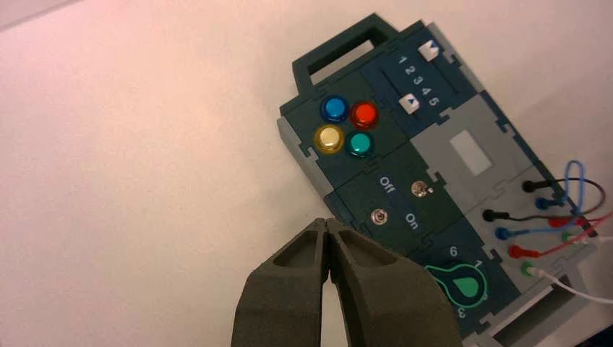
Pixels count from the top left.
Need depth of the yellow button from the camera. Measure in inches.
12.4 inches
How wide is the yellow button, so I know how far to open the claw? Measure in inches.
1.2 inches
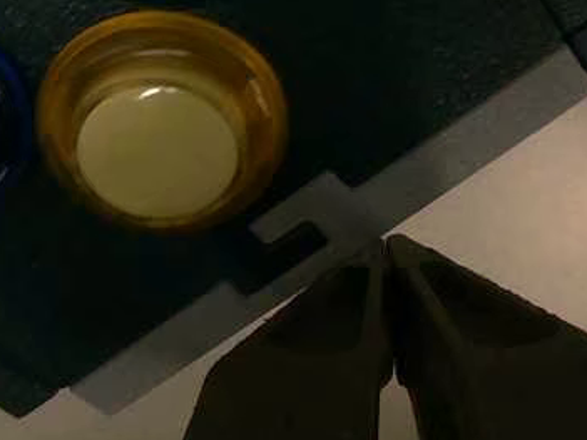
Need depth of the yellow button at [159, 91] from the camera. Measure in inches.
3.4 inches
